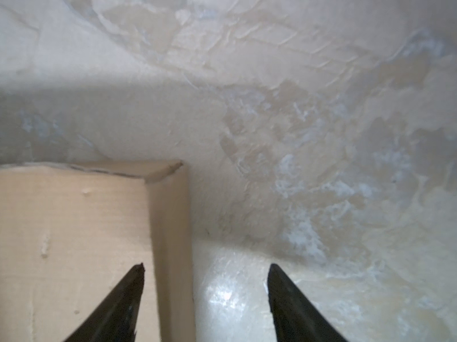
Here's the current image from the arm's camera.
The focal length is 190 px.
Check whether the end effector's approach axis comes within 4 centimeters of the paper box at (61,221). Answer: No.
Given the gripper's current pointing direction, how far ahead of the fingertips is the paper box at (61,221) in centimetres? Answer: 3.2 centimeters or so.
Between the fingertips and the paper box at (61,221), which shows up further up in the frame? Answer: In the frame, the paper box at (61,221) appears further up.
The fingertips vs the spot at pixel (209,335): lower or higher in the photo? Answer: The fingertips are higher in the photo.
